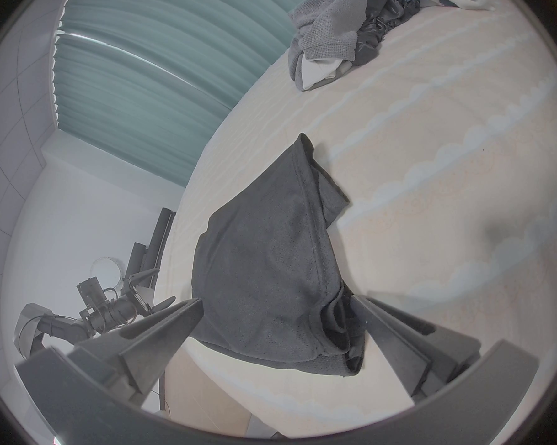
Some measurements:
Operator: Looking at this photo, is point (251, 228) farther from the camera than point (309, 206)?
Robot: Yes.
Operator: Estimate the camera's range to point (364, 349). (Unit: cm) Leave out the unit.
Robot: 8.2
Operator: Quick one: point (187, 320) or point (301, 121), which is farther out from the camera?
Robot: point (301, 121)
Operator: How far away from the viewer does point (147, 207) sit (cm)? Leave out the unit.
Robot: 213.0
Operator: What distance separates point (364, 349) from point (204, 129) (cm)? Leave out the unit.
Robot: 205.9
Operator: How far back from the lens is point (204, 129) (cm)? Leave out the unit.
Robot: 156.4
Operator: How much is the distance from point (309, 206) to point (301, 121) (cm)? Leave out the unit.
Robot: 17.6
